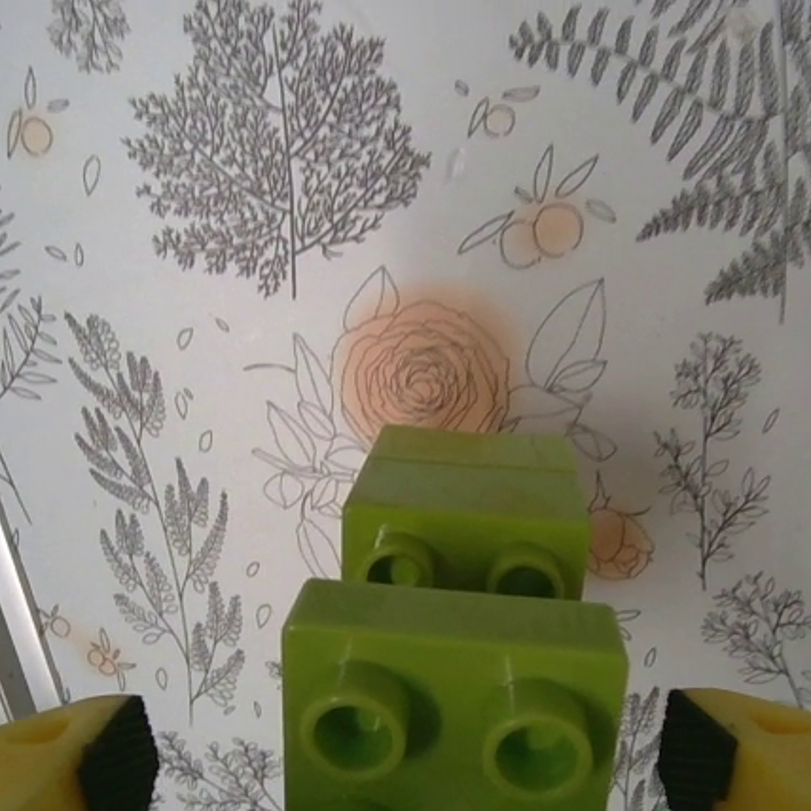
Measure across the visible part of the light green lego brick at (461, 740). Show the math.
Actual size ≈ 3.5 cm
Opposite edges: (285, 740), (614, 740)
Size in pixels = 614 − 285 = 329 px
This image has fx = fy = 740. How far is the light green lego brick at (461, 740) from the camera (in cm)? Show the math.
Depth = focal length × actual size ÷ size in pixels = 740 × 3.5 ÷ 329 = 7.9 cm
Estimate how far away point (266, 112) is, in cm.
15.3
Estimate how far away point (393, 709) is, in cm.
7.4
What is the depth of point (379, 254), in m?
0.159
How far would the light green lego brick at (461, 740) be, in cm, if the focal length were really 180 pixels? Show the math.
Depth = focal length × actual size ÷ size in pixels = 180 × 3.5 ÷ 329 = 1.9 cm
